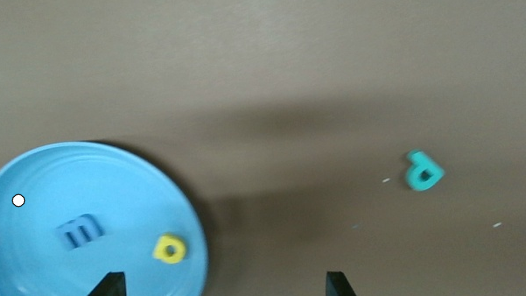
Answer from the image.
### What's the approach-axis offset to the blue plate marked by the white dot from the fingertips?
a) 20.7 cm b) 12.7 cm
b

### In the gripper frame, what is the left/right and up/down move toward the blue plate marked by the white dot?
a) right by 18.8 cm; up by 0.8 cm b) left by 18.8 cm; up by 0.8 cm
b

